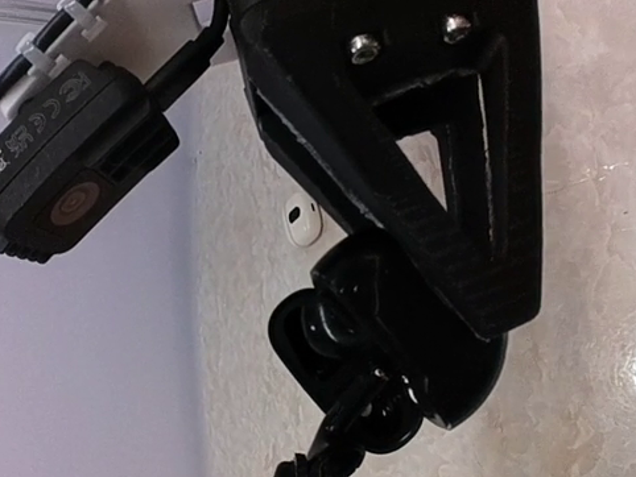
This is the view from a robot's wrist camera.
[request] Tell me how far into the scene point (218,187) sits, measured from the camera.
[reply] 67.4 cm
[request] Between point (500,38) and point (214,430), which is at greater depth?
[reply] point (214,430)
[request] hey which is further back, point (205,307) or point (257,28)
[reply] point (205,307)
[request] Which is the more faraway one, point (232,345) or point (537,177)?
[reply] point (232,345)
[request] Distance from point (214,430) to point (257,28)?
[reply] 67.4 cm
